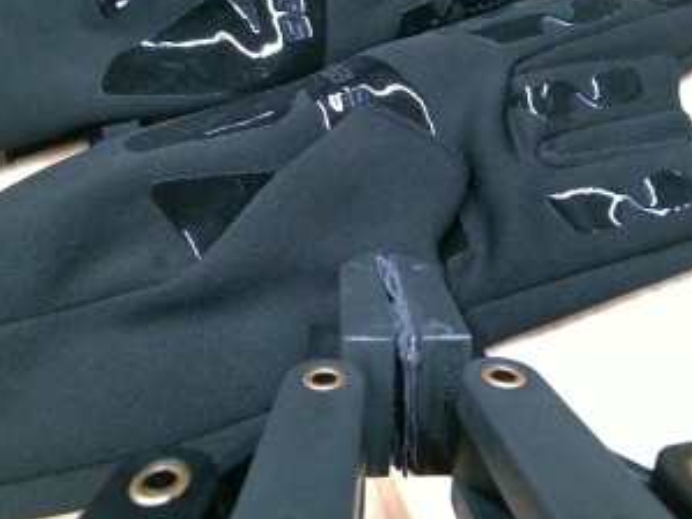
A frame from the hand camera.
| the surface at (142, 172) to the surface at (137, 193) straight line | 0.6cm |
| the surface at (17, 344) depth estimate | 11.4cm |
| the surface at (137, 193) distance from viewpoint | 12.7cm |
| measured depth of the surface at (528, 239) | 13.3cm |
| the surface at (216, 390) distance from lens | 11.2cm |
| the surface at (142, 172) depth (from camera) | 12.9cm |
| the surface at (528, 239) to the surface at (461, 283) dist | 2.2cm |
